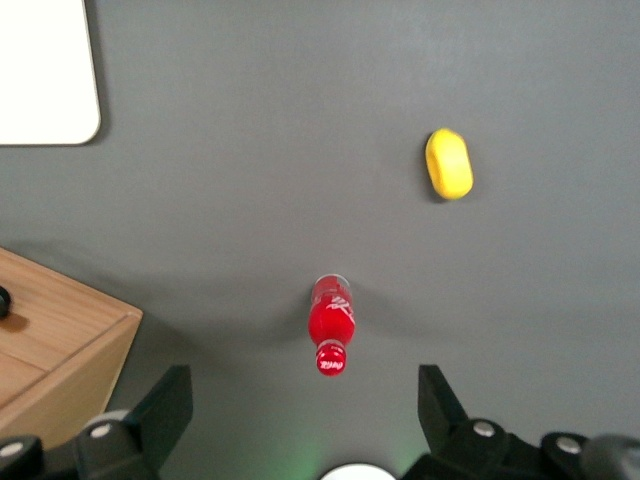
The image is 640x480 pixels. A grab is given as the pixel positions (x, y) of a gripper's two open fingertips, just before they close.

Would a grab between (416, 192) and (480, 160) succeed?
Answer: Yes

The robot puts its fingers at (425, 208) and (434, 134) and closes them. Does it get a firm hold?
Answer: No

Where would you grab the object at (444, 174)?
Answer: [[440, 200], [448, 126]]

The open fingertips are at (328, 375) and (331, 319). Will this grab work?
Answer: Yes

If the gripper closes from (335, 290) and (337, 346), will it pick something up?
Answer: No

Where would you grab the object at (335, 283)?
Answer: [[300, 343], [362, 347]]

